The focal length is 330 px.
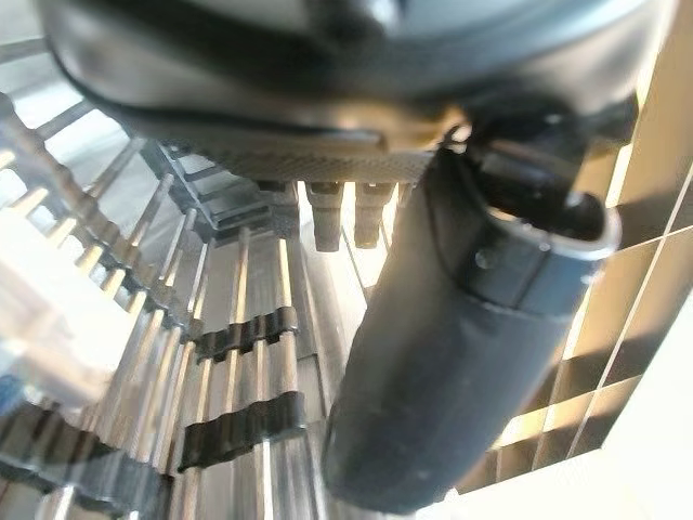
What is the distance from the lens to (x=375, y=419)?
0.078 metres

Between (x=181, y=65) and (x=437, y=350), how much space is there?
6.0 cm

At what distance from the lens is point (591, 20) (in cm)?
4.1

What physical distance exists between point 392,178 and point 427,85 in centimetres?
3.1

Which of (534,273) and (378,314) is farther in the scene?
(378,314)

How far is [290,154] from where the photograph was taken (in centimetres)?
6.4

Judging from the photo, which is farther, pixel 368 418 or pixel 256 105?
pixel 368 418

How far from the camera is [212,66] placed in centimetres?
4.5

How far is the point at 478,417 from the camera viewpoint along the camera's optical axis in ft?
0.229

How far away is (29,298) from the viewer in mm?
119

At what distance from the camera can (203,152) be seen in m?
0.065

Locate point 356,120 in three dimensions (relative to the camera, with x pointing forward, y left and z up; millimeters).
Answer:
(52, 1, 24)

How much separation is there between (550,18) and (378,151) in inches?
1.20

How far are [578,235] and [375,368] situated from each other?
0.048 m

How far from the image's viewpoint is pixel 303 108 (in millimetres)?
50

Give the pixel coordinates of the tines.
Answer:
[233, 369]

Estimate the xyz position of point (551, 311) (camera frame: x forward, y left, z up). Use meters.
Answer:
(0.056, -0.032, -0.006)
